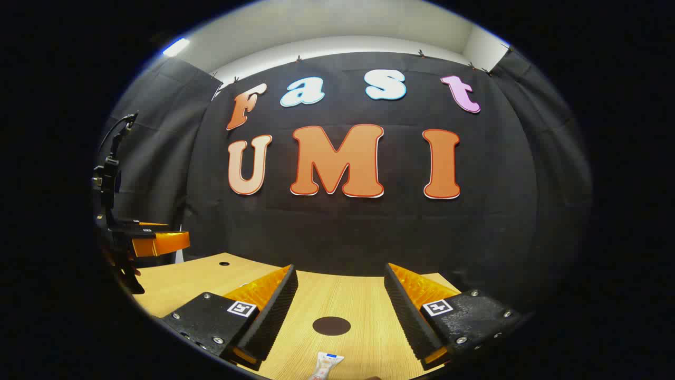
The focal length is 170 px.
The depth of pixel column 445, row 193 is 0.56 m.
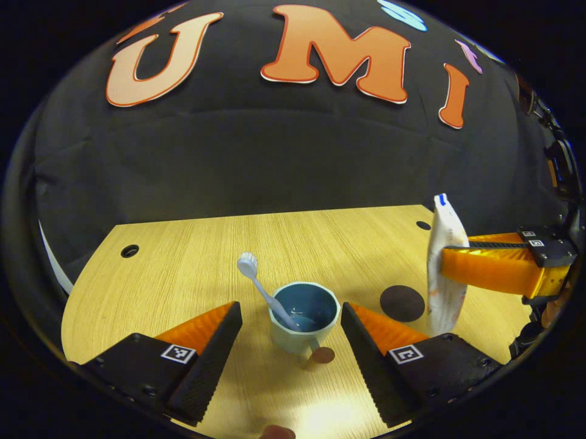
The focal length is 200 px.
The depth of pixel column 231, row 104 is 0.32 m.
